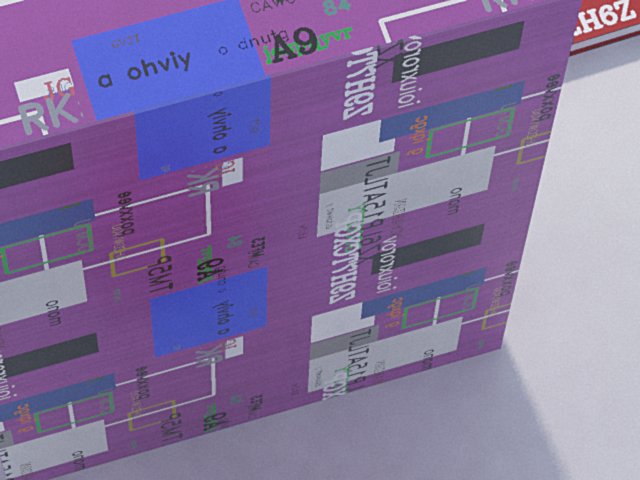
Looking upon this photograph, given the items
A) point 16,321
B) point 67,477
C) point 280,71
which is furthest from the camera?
point 67,477

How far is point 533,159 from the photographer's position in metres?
0.904

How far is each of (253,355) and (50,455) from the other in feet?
0.311

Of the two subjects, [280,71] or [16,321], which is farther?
[16,321]

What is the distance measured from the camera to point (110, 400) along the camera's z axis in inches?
38.60

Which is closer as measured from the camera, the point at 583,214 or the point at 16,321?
the point at 16,321

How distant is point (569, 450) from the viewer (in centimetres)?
104.7

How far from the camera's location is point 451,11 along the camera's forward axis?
0.799 m

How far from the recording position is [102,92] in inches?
30.83

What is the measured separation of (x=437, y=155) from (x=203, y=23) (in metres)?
0.118

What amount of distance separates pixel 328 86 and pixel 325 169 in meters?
0.059

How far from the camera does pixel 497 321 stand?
103.5cm

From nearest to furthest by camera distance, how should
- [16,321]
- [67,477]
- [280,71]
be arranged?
[280,71]
[16,321]
[67,477]

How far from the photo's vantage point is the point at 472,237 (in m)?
0.950

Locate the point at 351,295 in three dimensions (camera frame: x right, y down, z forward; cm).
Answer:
(1.2, 2.1, 96.3)

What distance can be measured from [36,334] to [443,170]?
0.156m

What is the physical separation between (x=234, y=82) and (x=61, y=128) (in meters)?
0.055

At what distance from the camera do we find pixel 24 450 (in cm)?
99.8

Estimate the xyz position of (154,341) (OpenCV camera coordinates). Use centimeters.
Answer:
(-6.1, 3.8, 94.3)

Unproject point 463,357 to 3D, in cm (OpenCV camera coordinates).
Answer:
(6.0, 4.9, 106.0)

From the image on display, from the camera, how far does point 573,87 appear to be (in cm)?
112.0

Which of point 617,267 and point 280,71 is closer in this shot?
point 280,71

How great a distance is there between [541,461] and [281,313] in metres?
0.151
